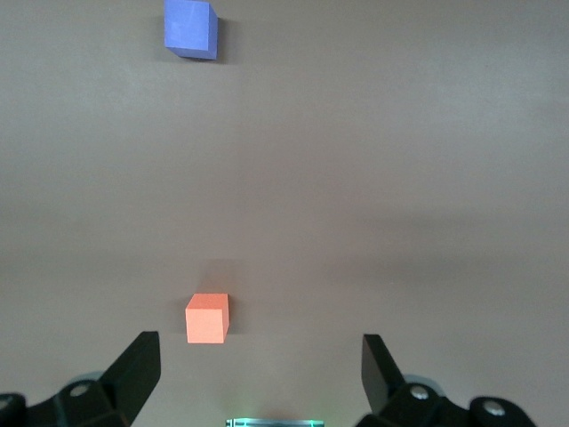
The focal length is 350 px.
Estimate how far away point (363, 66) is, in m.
0.530
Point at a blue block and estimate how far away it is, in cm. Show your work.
Location: (190, 21)
Opposite edges: (164, 29), (217, 29)
Apparent span = 217 - 164 = 53 px
Real span ≈ 7.2 cm
Distance from the camera = focal length * real span / apparent span = 350 * 7.2 / 53 = 47.5 cm
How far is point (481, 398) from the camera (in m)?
0.102
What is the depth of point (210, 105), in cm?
54.1
